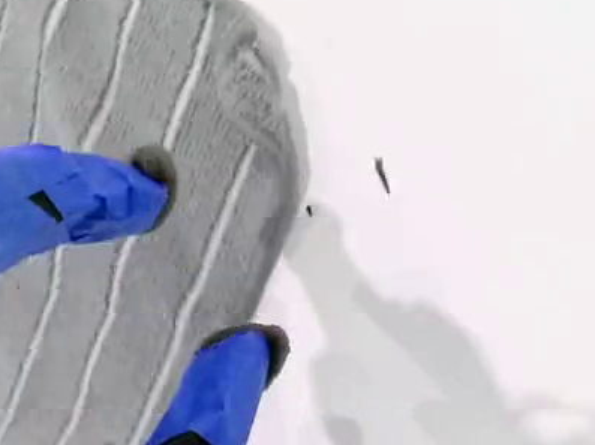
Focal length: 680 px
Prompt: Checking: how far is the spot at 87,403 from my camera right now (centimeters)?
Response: Approximately 22.4 cm.

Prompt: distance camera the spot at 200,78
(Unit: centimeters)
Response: Approximately 18.6 cm.

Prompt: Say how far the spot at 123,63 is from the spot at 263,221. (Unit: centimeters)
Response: Around 6.3 cm, point to point.

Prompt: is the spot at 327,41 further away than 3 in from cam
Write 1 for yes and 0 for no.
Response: 1

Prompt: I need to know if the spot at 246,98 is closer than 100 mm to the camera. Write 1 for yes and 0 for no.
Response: 0

